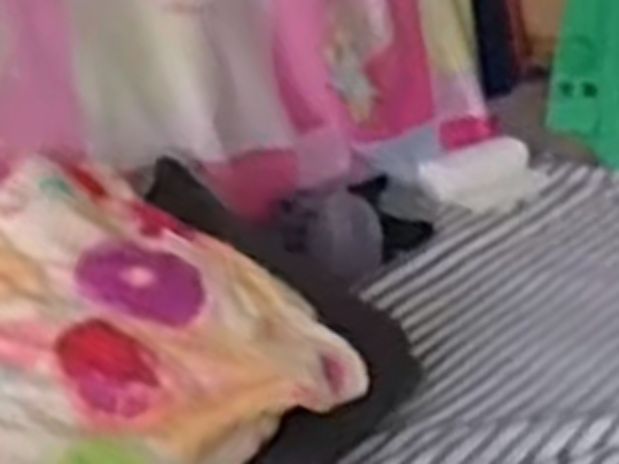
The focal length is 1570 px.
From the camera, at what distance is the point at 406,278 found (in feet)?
5.387

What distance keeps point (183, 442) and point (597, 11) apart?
2.825 feet

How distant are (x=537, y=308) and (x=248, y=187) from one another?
33.3 centimetres

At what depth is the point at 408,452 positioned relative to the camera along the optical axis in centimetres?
139.7

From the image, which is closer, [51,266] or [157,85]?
[51,266]

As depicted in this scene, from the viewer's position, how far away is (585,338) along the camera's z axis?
1537 millimetres

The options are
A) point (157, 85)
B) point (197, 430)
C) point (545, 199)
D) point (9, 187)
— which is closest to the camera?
point (197, 430)

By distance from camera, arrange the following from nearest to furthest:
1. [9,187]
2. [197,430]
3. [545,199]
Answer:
[197,430] < [9,187] < [545,199]

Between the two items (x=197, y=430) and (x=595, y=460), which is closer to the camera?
(x=197, y=430)

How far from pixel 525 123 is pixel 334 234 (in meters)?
0.414

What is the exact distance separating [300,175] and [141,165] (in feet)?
0.838

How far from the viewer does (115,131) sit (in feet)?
5.007

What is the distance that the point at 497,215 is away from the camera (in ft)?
5.904

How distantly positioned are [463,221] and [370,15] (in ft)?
0.839

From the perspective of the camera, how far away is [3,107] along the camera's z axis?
144.9 cm

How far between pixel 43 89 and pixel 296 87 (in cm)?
34.3

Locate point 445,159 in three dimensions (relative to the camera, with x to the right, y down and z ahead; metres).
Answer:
(0.162, -0.087, 1.915)

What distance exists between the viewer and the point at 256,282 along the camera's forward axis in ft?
4.402

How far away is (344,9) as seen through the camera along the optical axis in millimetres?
1753

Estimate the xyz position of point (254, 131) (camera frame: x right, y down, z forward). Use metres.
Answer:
(-0.059, -0.107, 1.673)

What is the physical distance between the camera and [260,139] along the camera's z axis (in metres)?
1.687

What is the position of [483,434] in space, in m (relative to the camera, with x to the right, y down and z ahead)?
(0.154, 0.181, 1.419)
